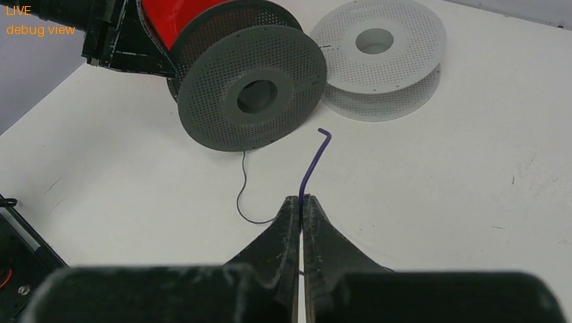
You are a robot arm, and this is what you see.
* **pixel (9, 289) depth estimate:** 20.1 in
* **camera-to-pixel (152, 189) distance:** 21.6 in
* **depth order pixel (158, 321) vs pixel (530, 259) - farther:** pixel (530, 259)
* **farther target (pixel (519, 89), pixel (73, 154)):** pixel (73, 154)
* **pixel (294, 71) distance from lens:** 18.1 in
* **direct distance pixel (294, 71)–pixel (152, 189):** 11.1 in
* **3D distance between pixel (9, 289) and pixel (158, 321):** 24.8 in
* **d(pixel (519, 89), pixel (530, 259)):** 9.8 in
